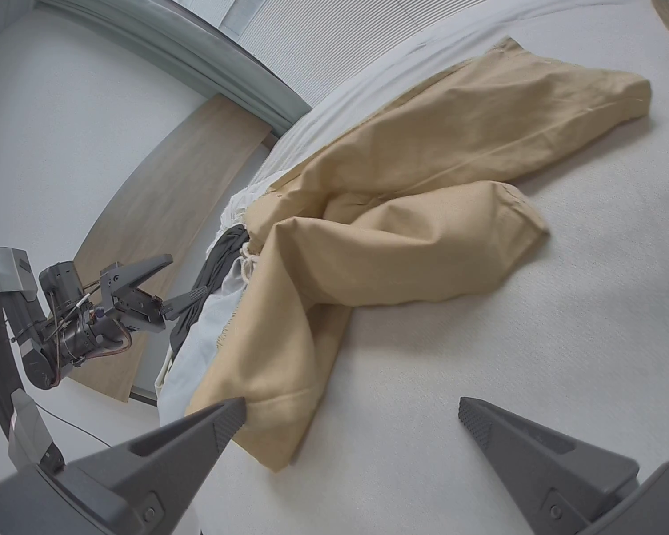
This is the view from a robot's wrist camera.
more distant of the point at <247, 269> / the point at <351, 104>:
point at <351, 104>
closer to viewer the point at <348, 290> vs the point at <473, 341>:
point at <473, 341>
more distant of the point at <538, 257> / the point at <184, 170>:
point at <184, 170>
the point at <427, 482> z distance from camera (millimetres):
69
